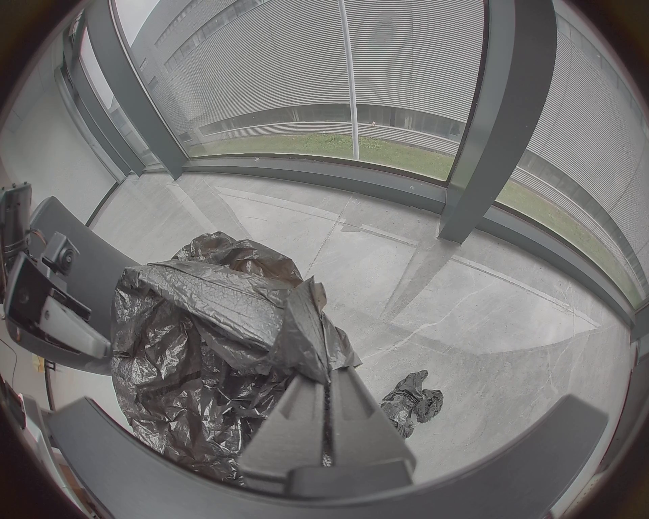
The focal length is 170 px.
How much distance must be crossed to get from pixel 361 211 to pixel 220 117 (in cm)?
67.7

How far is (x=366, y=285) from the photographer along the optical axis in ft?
1.145

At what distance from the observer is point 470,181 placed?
225mm

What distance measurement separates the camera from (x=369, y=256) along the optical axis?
377 millimetres

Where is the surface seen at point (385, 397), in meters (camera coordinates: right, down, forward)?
(0.103, 0.228, 0.238)

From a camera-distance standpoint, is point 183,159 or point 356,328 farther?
point 183,159

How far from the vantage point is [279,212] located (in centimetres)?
49.7

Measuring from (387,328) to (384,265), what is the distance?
0.426ft

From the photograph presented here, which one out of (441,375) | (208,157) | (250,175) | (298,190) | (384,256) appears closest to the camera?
(441,375)

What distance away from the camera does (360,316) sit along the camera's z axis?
0.324 metres

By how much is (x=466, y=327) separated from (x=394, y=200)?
344 mm

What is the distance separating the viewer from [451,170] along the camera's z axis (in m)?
0.339

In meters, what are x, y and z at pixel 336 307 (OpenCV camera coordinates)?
(0.025, 0.094, 0.341)

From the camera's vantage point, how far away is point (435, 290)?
1.022ft

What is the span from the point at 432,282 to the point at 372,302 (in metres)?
0.132

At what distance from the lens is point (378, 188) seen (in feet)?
1.409

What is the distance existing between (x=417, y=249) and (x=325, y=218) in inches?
9.48

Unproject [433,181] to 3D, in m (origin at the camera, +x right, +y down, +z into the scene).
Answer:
(0.291, -0.207, 0.390)

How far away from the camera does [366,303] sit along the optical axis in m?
0.332

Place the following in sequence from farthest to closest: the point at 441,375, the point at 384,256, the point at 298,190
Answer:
the point at 298,190
the point at 384,256
the point at 441,375

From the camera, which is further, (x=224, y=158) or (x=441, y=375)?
(x=224, y=158)

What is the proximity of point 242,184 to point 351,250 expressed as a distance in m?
0.513

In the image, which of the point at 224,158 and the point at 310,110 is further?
the point at 224,158
